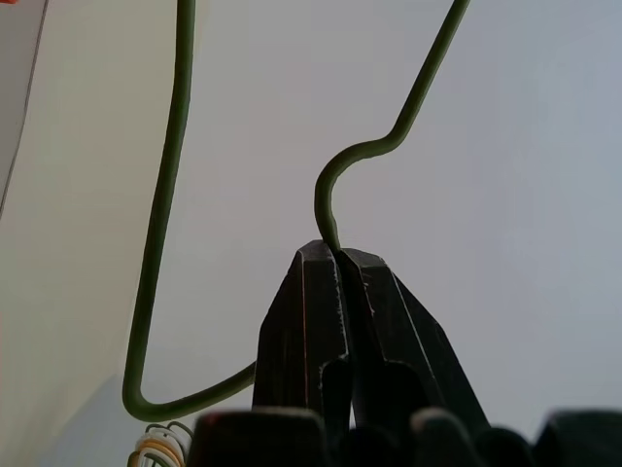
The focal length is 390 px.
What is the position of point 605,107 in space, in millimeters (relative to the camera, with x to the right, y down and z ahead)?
(437, -183, 554)

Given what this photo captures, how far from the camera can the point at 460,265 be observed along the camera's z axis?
0.581 m

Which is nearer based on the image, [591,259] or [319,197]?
[319,197]

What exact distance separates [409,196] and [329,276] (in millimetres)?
516

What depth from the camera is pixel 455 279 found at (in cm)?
58.4

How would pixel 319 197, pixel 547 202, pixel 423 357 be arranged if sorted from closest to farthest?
1. pixel 423 357
2. pixel 319 197
3. pixel 547 202

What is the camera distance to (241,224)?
58.8 centimetres

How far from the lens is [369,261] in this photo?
8.0 cm

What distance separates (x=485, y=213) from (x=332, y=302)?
56.7 centimetres

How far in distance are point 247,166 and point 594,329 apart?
59.7 cm

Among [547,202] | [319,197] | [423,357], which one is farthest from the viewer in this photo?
[547,202]

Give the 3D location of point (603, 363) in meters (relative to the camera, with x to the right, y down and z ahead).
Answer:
(0.474, 0.208, 0.606)

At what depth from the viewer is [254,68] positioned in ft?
1.849

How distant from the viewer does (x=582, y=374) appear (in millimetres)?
609

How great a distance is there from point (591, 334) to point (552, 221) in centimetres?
19.6

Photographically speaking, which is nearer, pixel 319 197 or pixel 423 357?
pixel 423 357

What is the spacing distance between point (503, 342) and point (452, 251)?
0.174 meters

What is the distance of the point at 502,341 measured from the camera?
601 millimetres

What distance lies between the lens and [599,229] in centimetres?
57.2

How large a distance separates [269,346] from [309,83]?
1.835ft

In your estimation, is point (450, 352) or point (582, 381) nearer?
point (450, 352)

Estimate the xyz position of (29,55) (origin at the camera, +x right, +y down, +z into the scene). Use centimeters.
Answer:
(-19.7, -12.6, 26.9)

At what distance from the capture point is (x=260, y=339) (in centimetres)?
6.8
